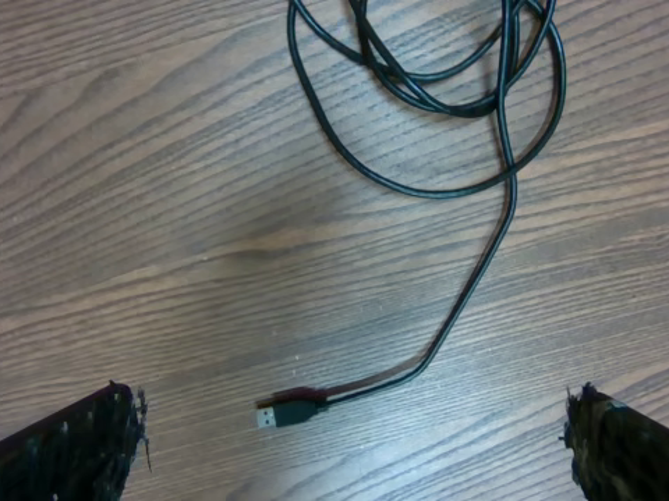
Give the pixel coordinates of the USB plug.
(x=287, y=412)
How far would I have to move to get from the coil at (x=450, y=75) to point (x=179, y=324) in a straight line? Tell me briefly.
Somewhere around 23.2 cm.
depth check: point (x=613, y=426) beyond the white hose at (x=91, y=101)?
This photo doesn't show any white hose.
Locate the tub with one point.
I can't spot any tub.
